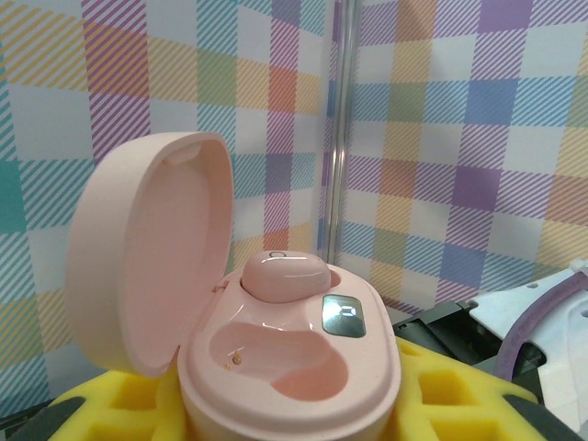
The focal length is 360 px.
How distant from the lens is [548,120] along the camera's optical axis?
671mm

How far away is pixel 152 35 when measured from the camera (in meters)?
0.53

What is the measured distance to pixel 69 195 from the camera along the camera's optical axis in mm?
485

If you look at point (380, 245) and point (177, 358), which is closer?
point (177, 358)

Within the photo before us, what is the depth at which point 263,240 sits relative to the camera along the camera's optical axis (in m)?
0.81

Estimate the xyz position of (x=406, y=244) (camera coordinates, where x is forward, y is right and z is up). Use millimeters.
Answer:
(888, 290, -57)

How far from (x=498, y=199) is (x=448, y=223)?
0.11 metres

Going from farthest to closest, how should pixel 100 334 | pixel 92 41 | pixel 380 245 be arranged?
pixel 380 245, pixel 92 41, pixel 100 334

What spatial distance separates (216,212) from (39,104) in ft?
1.57

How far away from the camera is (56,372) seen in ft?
1.67

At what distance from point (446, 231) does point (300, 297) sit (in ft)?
2.70

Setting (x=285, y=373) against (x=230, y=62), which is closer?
(x=285, y=373)

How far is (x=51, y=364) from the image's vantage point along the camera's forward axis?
504mm

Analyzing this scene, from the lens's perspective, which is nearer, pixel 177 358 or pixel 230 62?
pixel 177 358

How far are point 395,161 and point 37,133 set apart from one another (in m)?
0.72

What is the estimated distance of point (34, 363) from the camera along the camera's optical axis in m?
0.49

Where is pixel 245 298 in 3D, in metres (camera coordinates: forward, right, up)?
(0.079, -0.009, -0.017)

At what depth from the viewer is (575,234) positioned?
0.67 meters

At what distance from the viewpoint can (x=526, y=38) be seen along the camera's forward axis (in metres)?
0.67

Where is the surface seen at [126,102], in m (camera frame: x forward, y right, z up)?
(0.520, -0.236, 0.173)

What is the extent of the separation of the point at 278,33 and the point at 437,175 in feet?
1.51

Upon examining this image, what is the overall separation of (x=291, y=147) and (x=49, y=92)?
48.9cm

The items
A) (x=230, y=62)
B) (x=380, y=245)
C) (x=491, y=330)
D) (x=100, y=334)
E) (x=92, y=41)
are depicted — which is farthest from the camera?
(x=380, y=245)
